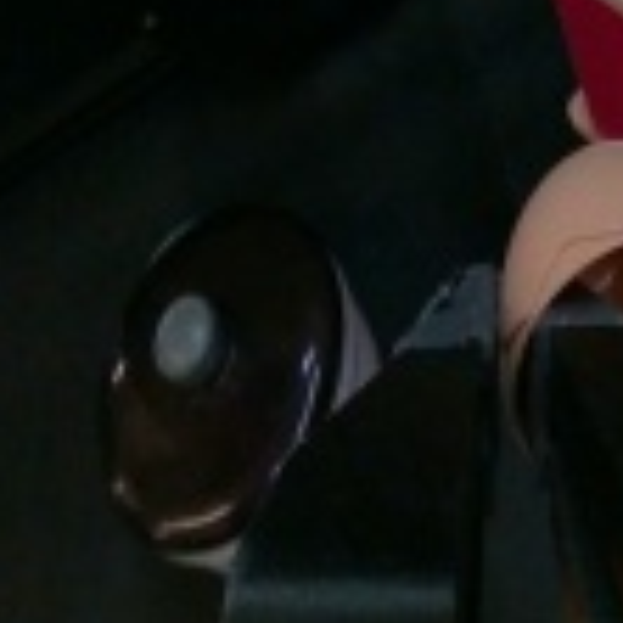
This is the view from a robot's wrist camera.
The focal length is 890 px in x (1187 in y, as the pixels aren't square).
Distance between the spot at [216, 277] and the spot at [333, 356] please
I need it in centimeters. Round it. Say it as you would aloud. six centimetres
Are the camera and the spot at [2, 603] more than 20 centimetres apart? yep
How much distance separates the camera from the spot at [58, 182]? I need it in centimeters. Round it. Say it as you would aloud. fifty-eight centimetres
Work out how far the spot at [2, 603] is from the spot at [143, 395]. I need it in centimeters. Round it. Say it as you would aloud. sixteen centimetres
